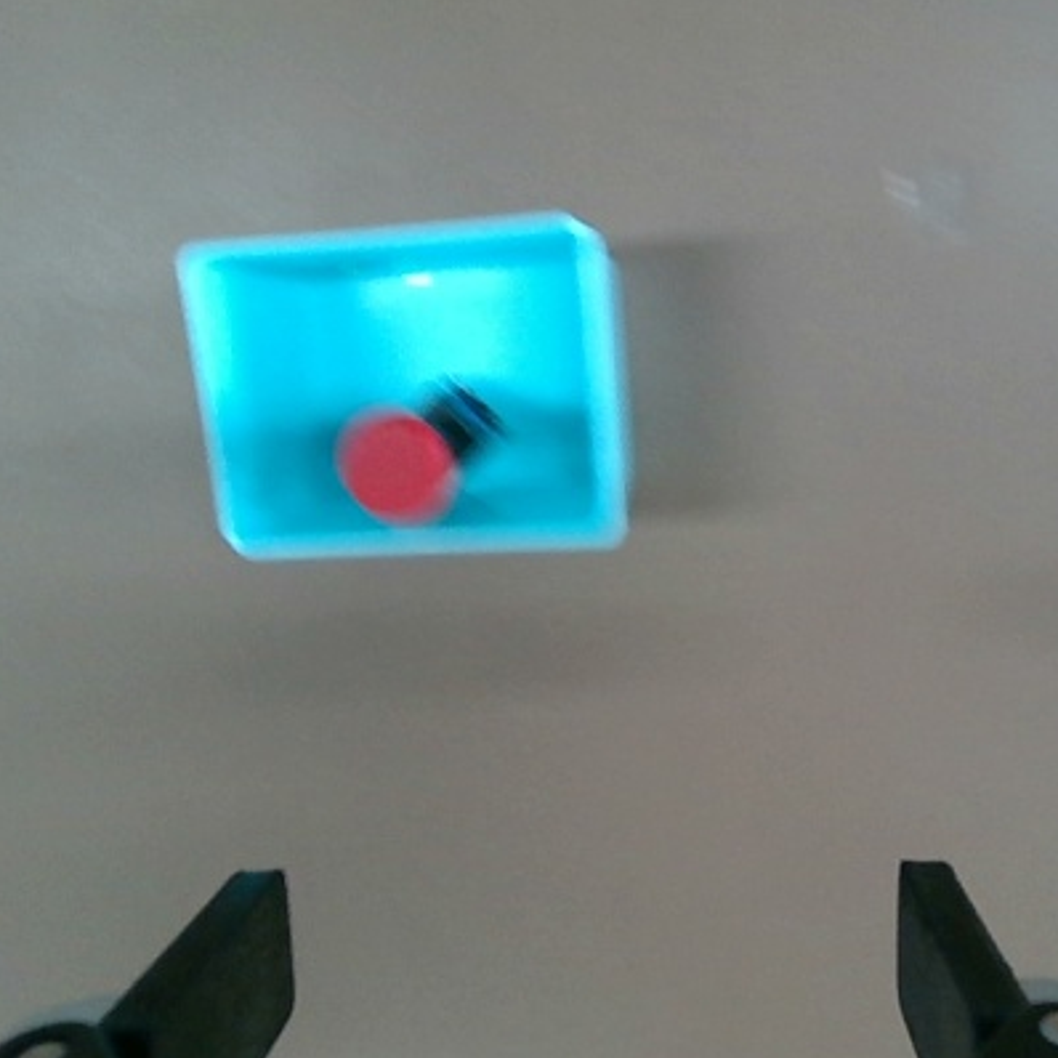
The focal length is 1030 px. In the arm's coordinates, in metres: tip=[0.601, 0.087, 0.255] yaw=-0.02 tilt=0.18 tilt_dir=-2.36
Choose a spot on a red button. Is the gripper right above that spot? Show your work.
Red button: pixel (400, 474)
Spot straight below the gripper: (719, 515)
Gap right in the image ≈ -0.103 m
Gap up in the image ≈ 0.031 m
Image right, in the arm's axes = (cos(yaw), sin(yaw)) = (cos(-0.02), sin(-0.02)) = (1.000, -0.020)
Image up, in the arm's axes = (-sin(yaw), cos(yaw)) = (0.020, 1.000)
Move = gap right · image right + gap up · image up = -0.103 · (1.000, -0.020) + 0.031 · (0.020, 1.000) = (-0.102, 0.033) m
Target = tip + move = (0.601, 0.087) + (-0.102, 0.033) = (0.499, 0.120) m
Distance to move = √((-0.102)² + 0.033²) = 0.107 m
Lined up (within 0.02 m)? 0.107 ≥ 0.02, so no
